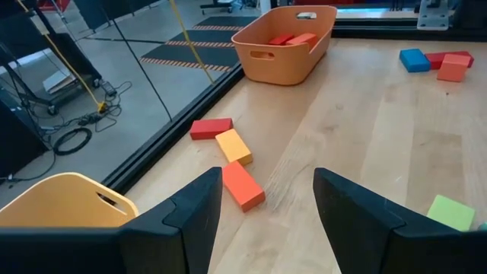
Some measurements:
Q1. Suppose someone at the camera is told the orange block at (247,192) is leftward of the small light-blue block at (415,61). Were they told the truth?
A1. Yes

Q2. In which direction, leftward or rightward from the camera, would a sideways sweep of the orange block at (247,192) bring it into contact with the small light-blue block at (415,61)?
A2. Rightward

